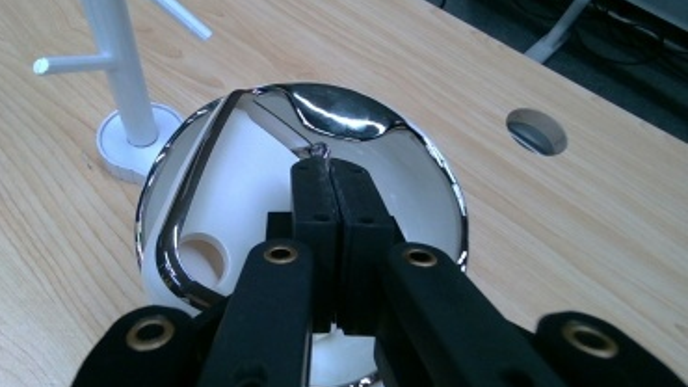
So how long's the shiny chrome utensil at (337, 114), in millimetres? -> 43 mm
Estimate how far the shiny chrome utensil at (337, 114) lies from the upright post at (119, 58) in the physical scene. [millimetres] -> 123 mm
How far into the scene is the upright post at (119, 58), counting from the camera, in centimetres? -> 20.5 cm
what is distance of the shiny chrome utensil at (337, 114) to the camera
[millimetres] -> 152 mm
